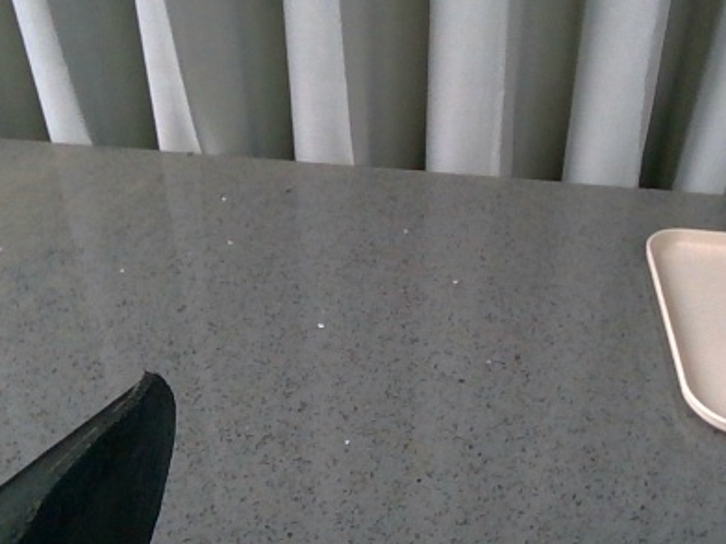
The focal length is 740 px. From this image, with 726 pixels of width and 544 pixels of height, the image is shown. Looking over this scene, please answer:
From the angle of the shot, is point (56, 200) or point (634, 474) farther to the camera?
point (56, 200)

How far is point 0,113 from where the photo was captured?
0.789 metres

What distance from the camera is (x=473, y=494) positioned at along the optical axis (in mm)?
386

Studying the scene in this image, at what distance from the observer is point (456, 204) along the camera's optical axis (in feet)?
2.134

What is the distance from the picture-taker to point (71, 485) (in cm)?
7.8

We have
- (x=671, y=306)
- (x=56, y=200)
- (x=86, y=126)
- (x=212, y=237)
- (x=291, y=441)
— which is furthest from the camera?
(x=86, y=126)

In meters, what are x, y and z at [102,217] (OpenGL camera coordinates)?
(-0.220, 0.047, -0.638)

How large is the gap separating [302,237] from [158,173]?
7.45 inches

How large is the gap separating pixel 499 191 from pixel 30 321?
1.307 feet

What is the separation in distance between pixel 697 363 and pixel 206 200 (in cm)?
42.2

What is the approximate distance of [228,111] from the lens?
723mm

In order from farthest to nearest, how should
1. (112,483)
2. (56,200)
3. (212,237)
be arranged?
(56,200) → (212,237) → (112,483)

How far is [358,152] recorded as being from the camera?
70.9cm

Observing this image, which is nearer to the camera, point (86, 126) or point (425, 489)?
point (425, 489)

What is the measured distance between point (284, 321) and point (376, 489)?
6.24 inches

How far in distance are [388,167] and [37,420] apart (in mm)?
413

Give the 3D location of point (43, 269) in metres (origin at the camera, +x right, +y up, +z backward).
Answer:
(-0.242, 0.003, -0.572)

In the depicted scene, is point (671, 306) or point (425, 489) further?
point (671, 306)

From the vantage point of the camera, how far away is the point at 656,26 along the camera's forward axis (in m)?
0.584

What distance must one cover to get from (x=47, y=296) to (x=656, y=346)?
0.426 meters

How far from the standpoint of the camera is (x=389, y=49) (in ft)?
2.189

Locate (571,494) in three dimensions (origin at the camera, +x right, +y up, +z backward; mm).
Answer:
(109, -117, -384)

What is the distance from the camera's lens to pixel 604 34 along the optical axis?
60.4 cm
